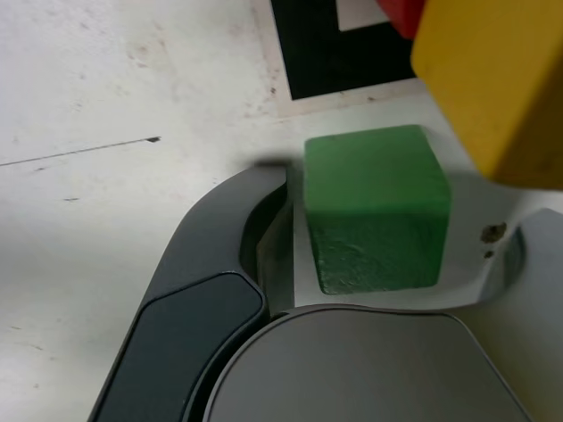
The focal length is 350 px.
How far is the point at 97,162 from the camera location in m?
0.123

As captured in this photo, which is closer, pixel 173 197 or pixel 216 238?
pixel 216 238

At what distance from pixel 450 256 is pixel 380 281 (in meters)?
0.055

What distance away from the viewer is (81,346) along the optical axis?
8.41 inches

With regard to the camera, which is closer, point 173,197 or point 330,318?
point 330,318

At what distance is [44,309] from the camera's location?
0.615 feet

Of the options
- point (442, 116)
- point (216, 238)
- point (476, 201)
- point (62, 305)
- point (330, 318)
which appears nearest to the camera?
point (330, 318)

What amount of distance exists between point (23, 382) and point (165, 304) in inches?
10.55

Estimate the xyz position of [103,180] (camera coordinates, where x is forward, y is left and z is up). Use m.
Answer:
(0.128, 0.066, 0.011)

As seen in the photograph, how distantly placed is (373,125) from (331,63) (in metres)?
0.024

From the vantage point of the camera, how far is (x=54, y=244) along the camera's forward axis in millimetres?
153

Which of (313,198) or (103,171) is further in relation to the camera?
(103,171)

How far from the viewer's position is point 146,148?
118mm

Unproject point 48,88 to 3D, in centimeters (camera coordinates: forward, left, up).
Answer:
(10.6, 7.2, 3.8)

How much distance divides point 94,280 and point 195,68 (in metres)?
0.122

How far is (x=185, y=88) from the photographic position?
10.3 centimetres

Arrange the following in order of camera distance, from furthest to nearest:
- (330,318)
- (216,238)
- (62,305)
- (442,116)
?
(62,305), (442,116), (216,238), (330,318)

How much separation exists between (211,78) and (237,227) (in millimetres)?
45

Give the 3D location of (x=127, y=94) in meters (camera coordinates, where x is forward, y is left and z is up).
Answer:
(0.105, 0.047, 0.036)

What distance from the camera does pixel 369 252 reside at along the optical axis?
10.1 cm

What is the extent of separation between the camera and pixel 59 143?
119mm

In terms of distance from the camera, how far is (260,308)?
0.068 metres

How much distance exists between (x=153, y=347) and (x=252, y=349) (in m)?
0.020
